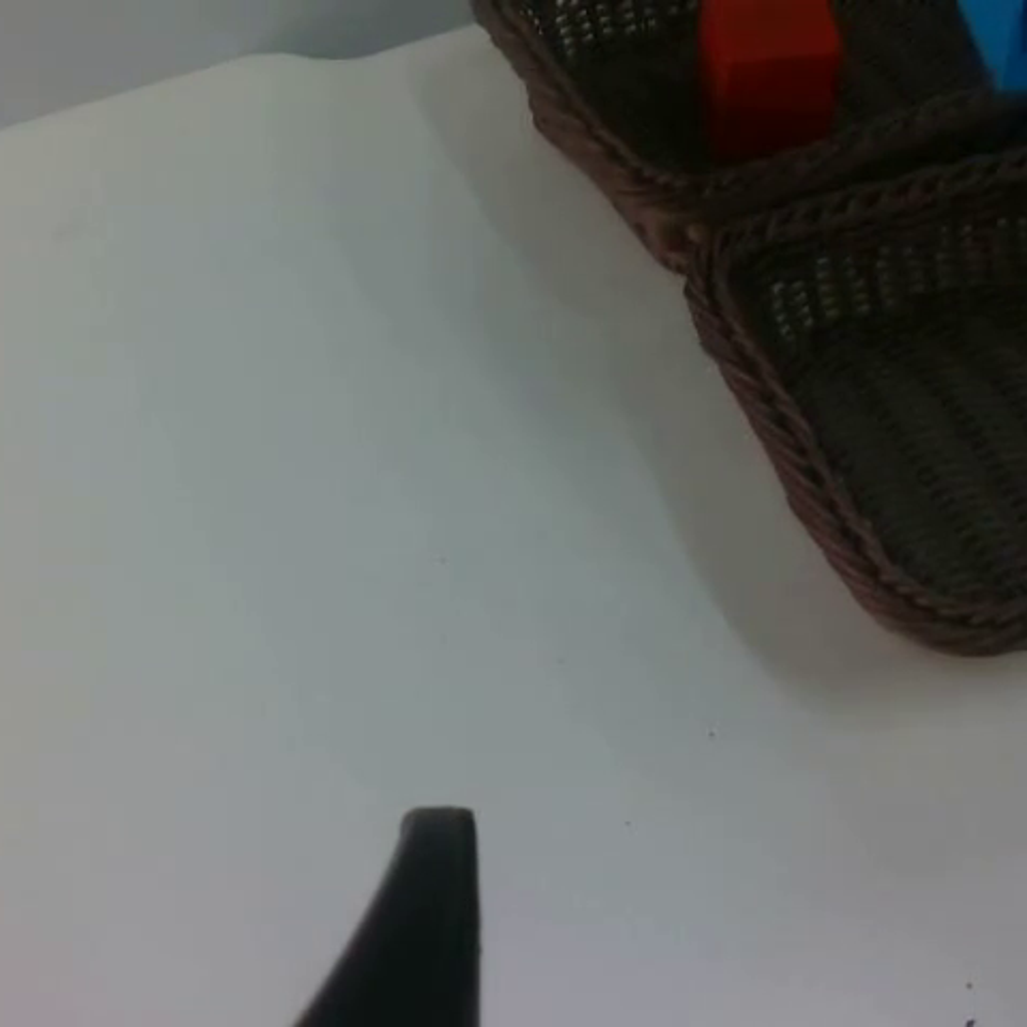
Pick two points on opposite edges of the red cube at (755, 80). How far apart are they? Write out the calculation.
Physical span ~ 5.4 cm
Edge pixels: (704, 80), (837, 80)
Span in pixels = 837 - 704 = 133 px
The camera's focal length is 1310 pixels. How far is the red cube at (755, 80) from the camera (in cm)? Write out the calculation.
Depth = focal length * physical span / span in pixels = 1310 * 5.4 / 133 = 53.2 cm
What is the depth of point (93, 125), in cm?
66.0
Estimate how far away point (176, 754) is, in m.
0.46
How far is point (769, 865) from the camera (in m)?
0.42
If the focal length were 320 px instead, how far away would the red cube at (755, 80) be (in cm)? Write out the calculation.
Depth = focal length * physical span / span in pixels = 320 * 5.4 / 133 = 13.0 cm
